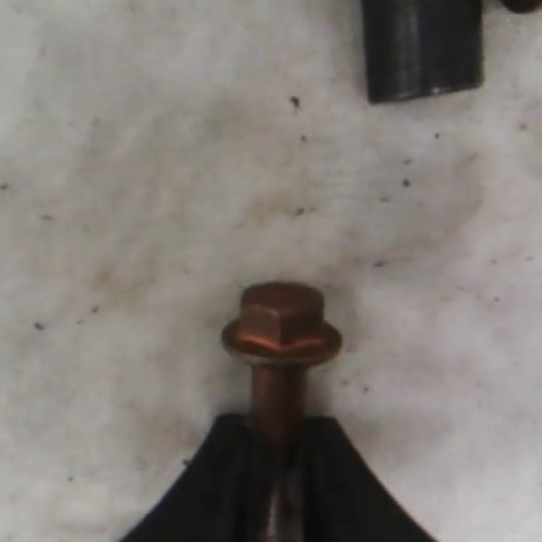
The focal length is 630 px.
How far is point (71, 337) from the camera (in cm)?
11.0
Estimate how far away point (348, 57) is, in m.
0.10
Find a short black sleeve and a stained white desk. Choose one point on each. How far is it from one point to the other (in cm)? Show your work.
Short black sleeve: at (424, 50), depth ≈ 9.0 cm
Stained white desk: at (34, 230), depth ≈ 10.4 cm
Offset across the image ≈ 6.5 cm
Depth offset = 10.4 - 9.0 = 1.4 cm
Straight-line distance = sqrt(offset across the image^2 + depth offset^2) = sqrt(6.5^2 + 1.4^2) = 6.6 cm
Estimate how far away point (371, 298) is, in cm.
11.5
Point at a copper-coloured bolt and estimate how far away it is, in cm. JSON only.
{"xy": [281, 323], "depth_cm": 10.0}
